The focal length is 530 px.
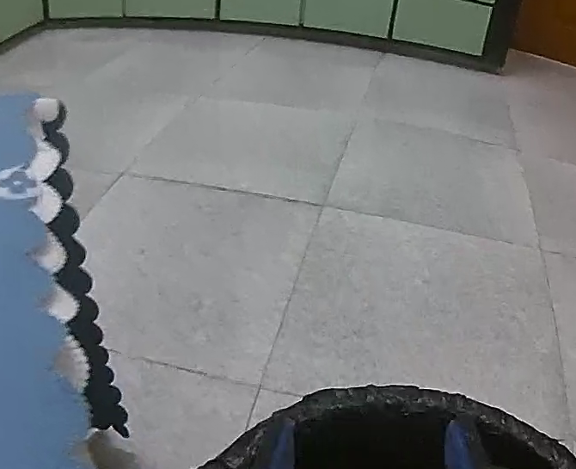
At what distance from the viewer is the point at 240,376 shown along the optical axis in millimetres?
768

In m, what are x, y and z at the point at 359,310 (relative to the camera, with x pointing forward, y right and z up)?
(0.883, 0.122, -0.128)

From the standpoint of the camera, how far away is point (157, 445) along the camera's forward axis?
0.67 meters

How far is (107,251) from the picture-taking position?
985mm

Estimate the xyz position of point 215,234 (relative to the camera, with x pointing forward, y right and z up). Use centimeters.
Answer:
(103.1, -14.3, 0.1)

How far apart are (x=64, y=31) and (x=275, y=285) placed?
1932 mm

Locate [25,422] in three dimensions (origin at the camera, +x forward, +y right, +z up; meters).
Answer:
(0.150, -0.089, -0.058)

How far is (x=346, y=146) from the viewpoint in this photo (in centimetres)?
132.8

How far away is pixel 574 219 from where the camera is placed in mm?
1135

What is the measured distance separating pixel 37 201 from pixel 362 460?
12.62 inches

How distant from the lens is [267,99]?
1543 mm

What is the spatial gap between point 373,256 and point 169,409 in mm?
484

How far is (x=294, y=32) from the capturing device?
202.9 cm

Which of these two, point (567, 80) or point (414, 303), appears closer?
point (414, 303)

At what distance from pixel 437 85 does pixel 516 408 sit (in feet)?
4.22

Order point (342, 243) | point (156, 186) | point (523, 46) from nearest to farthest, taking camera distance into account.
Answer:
point (342, 243) → point (156, 186) → point (523, 46)

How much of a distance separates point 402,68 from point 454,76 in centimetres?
19.6

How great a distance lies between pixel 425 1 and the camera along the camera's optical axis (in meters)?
1.81

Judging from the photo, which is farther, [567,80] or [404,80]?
[567,80]

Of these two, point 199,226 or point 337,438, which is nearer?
point 337,438

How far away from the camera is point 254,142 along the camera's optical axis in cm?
132.6

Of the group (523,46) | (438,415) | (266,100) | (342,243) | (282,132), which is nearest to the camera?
(438,415)

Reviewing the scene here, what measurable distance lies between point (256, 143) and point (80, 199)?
1.510 feet
